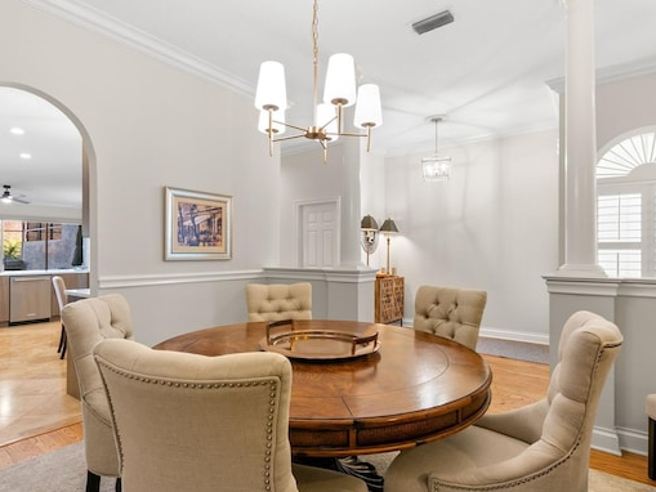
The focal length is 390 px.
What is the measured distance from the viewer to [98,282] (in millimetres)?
2778

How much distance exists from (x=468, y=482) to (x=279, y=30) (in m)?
3.13

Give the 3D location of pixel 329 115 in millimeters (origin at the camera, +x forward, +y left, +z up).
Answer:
(2311, -2, 767)

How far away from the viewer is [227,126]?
151 inches

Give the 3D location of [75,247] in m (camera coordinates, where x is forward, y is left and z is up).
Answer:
(9.24, 6.19, -0.05)

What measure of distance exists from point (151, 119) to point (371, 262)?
4.11 m

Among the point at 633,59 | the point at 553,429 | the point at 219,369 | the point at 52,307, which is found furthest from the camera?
the point at 52,307

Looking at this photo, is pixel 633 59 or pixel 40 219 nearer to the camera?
pixel 633 59

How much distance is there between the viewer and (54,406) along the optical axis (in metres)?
2.95

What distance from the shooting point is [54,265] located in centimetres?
903

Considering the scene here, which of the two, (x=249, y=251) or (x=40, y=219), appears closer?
(x=249, y=251)

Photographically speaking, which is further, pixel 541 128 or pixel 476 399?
pixel 541 128

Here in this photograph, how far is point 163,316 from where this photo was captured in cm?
322

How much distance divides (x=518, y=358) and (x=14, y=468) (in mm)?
4599

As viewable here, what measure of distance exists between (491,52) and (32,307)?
7716 millimetres

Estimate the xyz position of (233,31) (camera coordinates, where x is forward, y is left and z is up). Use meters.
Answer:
(3.03, 0.73, 1.66)

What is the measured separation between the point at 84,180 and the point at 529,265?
5.30 metres

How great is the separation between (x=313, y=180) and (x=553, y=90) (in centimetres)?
326

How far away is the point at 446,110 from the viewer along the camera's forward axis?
189 inches

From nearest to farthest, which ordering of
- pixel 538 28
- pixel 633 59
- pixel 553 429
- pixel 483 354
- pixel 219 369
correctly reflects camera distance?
pixel 219 369 → pixel 553 429 → pixel 538 28 → pixel 633 59 → pixel 483 354

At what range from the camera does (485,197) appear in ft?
18.8

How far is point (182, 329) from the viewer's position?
3388 mm

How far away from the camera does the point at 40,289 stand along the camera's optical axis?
6.60 m
